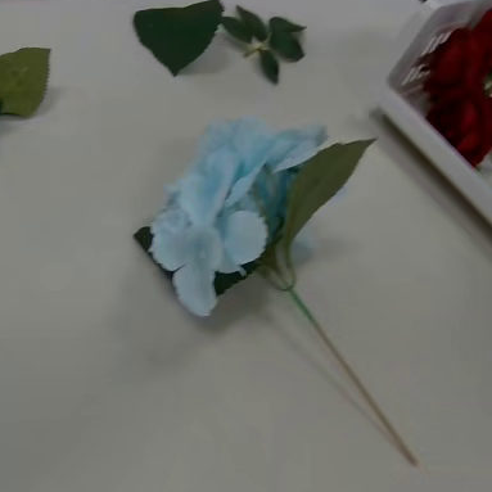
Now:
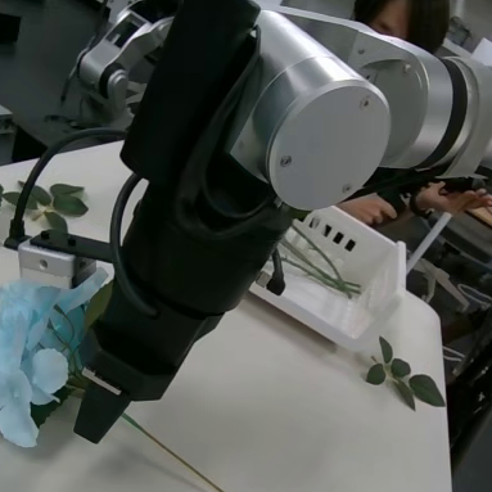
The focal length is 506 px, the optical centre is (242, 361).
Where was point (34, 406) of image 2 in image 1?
[217, 273]
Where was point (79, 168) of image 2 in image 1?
[303, 3]
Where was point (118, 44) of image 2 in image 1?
out of view
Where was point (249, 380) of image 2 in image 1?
[439, 302]
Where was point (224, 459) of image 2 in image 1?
[393, 383]
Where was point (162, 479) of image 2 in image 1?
[324, 387]
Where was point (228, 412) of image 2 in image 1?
[408, 332]
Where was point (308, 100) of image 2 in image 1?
out of view
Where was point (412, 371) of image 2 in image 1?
out of view
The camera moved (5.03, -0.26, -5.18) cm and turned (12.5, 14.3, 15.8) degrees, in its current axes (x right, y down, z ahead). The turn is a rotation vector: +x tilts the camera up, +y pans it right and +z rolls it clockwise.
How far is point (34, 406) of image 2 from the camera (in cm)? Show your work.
Same point in image 1: (217, 273)
Lens distortion: small
Corrected for the turn = (217, 273) rotated by (-12.5, -14.3, -15.8) degrees = (79, 410)
Parallax in x = 79 - 34 = 45 px
Pixels from centre = 79 - 242 = -163 px
Depth = (focal length * move right - pixels from centre * move ahead) / parallax = (506 * 5.03 - (-163) * (-5.18)) / 45 = (2545.18 - 844.34) / 45 = 1700.84 / 45 = 37.8 cm
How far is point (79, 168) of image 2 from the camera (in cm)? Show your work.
Same point in image 1: (303, 3)
Lens distortion: too large to triangulate
Depth by eye ≈ 78.9 cm
